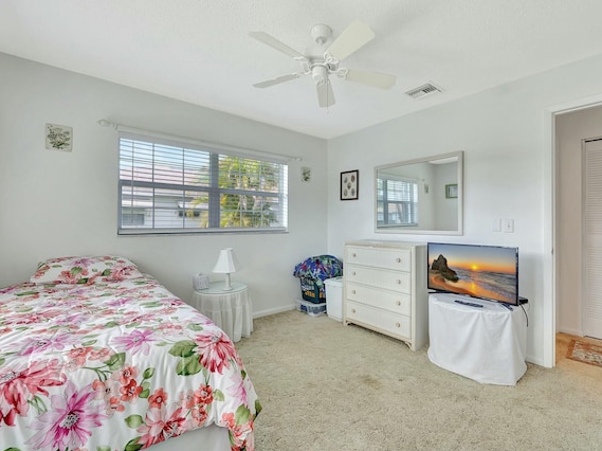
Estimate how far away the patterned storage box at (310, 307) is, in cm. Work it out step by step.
Endpoints: (298, 306), (326, 310)
Physical size ≈ 35.2 cm
Size in the image = √((326 - 298)² + (310 - 306)²) = 28 px
Focal length ≈ 300 px
Distance from the camera = focal length × physical size / size in the image = 300 × 35.2 / 28 = 377.1 cm
